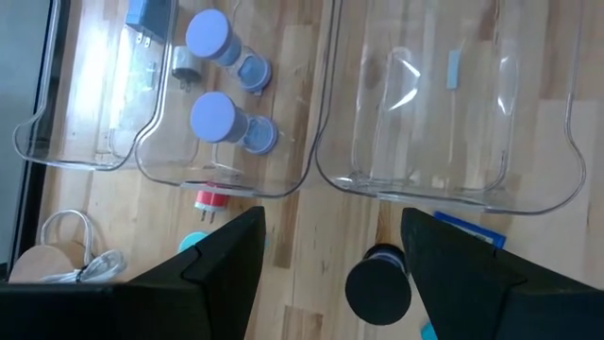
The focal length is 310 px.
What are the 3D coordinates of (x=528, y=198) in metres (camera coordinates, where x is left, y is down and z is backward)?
(-0.207, 0.024, -0.279)

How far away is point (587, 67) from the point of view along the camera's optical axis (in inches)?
10.73

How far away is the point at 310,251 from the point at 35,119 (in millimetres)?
460

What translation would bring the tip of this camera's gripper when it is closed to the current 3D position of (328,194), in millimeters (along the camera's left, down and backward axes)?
(-17, 4, -226)

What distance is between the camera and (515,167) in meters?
0.284

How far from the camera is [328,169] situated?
33.7 centimetres

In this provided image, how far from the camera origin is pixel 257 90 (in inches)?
14.24

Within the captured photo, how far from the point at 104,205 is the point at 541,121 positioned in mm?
530

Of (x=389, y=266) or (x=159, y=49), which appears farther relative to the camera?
(x=159, y=49)

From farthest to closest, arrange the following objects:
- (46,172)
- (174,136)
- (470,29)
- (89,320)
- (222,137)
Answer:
(46,172) > (174,136) > (470,29) > (222,137) > (89,320)

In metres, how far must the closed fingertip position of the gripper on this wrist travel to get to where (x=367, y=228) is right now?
0.222

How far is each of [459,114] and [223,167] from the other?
0.268m

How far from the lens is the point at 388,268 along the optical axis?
218 mm

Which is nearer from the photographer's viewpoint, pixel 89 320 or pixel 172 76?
pixel 89 320

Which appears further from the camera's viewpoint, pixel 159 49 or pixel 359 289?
pixel 159 49

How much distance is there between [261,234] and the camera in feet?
0.329

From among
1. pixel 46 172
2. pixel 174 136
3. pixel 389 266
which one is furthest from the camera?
pixel 46 172

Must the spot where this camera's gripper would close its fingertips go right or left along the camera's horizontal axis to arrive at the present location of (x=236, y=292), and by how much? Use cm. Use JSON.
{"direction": "left", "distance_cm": 2.7}

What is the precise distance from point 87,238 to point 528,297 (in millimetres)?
506

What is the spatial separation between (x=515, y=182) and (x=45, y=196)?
0.620 metres

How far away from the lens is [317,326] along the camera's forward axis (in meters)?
0.328

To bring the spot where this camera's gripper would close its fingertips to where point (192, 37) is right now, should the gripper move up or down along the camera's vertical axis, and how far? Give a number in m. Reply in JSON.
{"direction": "up", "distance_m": 0.142}

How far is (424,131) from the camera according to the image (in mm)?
311

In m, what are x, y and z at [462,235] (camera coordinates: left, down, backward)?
(-0.043, 0.017, -0.081)

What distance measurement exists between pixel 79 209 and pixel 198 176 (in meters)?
0.207

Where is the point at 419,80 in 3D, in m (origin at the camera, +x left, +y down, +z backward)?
(-0.120, -0.095, -0.315)

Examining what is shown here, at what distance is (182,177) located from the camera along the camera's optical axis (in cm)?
39.1
